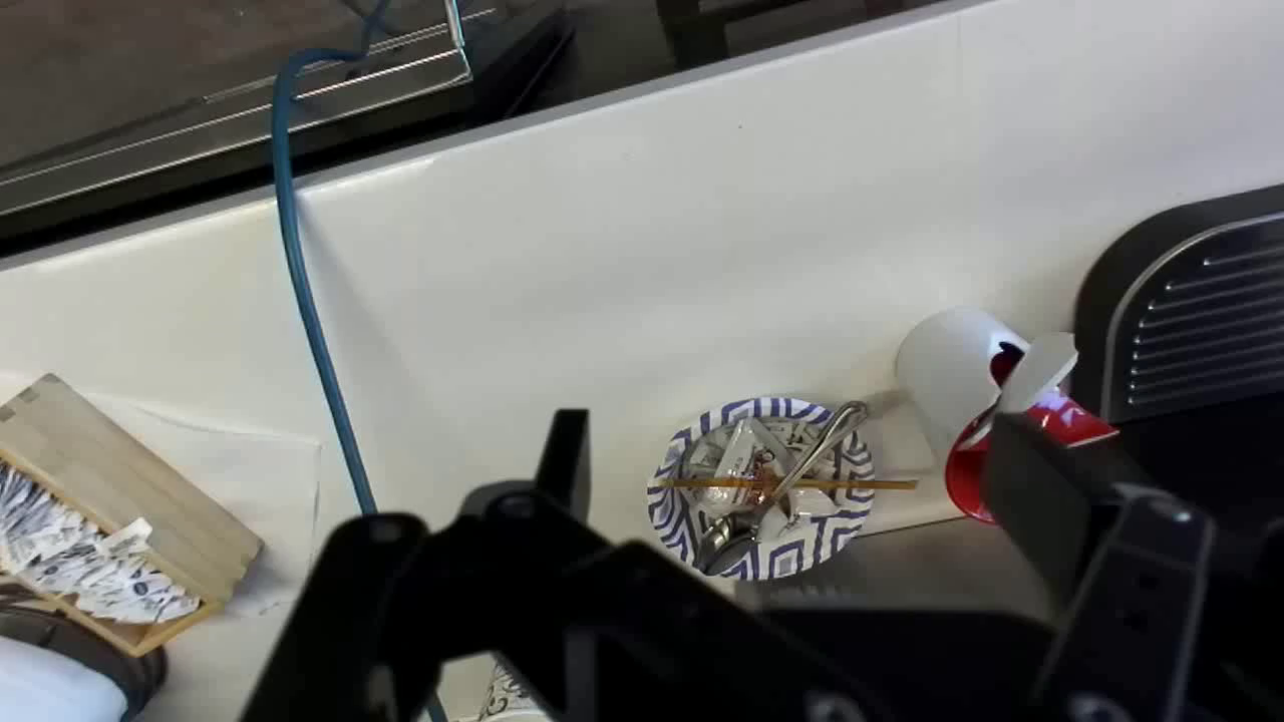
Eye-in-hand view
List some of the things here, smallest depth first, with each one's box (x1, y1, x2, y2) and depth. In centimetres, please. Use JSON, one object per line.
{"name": "red and white cup", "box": [896, 308, 1117, 523], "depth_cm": 41.8}
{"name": "wooden box", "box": [0, 374, 262, 656], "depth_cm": 44.5}
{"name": "metal spoon", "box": [694, 401, 869, 575], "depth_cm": 49.8}
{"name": "blue and white bowl", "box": [647, 397, 875, 581], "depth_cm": 49.9}

